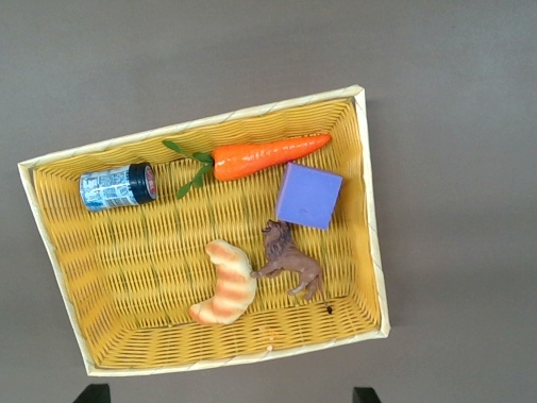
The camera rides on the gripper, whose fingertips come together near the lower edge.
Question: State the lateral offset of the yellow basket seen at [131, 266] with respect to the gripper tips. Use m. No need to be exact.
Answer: left 0.16 m

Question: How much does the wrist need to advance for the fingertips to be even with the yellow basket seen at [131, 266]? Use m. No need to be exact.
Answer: 0.38 m

